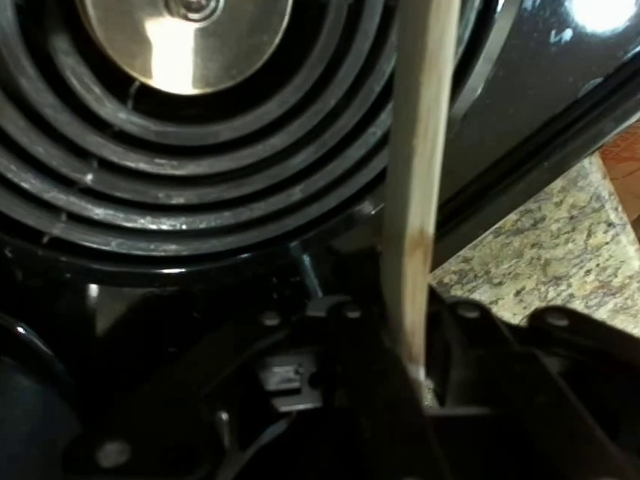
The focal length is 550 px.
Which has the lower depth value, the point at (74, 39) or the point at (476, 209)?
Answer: Of the point at (74, 39) and the point at (476, 209), the camera is closer to the point at (74, 39).
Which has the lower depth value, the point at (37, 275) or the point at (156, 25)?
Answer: Of the point at (37, 275) and the point at (156, 25), the camera is closer to the point at (156, 25).
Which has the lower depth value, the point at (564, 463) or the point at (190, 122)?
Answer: Of the point at (564, 463) and the point at (190, 122), the camera is closer to the point at (564, 463).
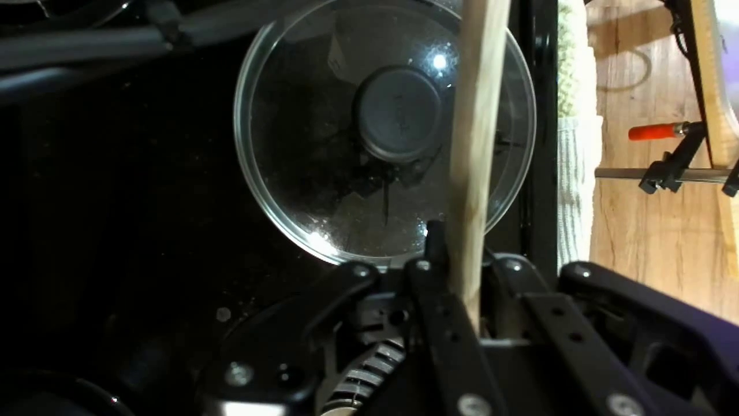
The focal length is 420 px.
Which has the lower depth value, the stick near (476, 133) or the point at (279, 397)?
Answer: Of the stick near (476, 133) and the point at (279, 397), the camera is closer to the point at (279, 397).
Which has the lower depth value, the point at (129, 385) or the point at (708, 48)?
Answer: Of the point at (129, 385) and the point at (708, 48), the camera is closer to the point at (129, 385).
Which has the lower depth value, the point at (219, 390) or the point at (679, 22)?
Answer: Of the point at (219, 390) and the point at (679, 22), the camera is closer to the point at (219, 390).
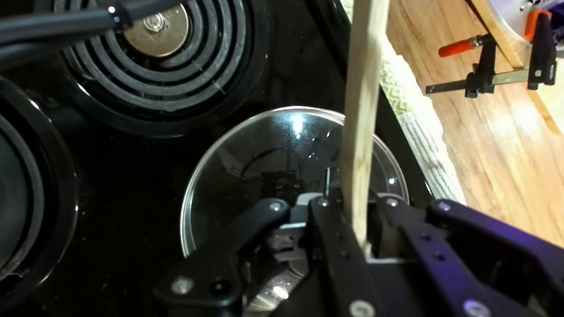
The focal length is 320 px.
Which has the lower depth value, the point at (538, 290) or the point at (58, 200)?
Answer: Of the point at (538, 290) and the point at (58, 200), the camera is closer to the point at (538, 290).
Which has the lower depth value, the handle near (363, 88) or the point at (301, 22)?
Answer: Of the handle near (363, 88) and the point at (301, 22), the camera is closer to the handle near (363, 88).
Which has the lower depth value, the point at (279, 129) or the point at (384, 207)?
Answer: Of the point at (279, 129) and the point at (384, 207), the camera is closer to the point at (384, 207).
